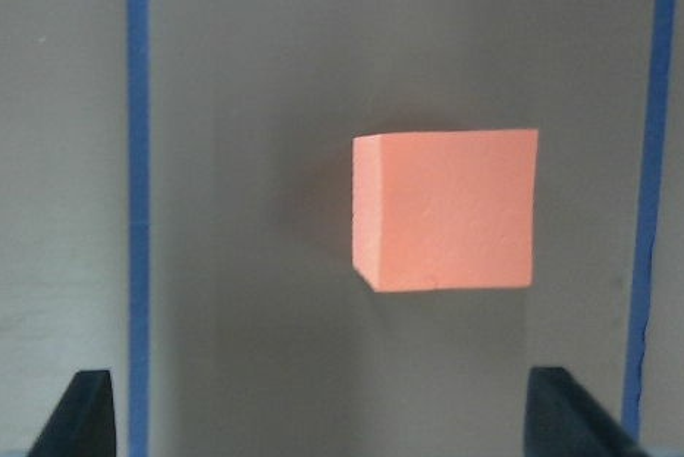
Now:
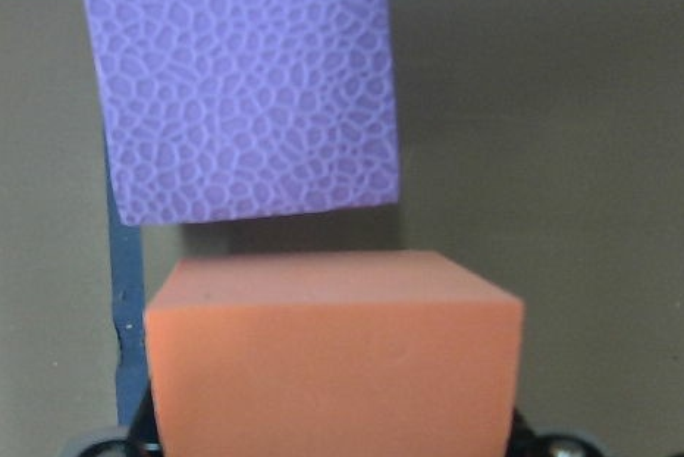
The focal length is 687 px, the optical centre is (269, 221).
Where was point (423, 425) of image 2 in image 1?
out of view
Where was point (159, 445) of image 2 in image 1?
on the gripper
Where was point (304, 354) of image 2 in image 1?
out of view
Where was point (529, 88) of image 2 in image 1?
out of view
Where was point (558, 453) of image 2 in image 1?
on the gripper
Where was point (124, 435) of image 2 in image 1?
on the gripper
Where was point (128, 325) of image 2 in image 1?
out of view
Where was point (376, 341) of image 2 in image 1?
out of view
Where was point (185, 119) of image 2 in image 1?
out of view
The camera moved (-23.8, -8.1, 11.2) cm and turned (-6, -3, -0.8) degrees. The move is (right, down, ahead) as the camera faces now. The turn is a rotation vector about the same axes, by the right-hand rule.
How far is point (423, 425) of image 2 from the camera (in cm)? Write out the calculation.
In image 1: out of view, so can't triangulate
Depth ≈ 11.5 cm
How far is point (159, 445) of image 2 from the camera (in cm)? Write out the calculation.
In image 1: it moves with the camera, so can't triangulate
Depth ≈ 11.7 cm
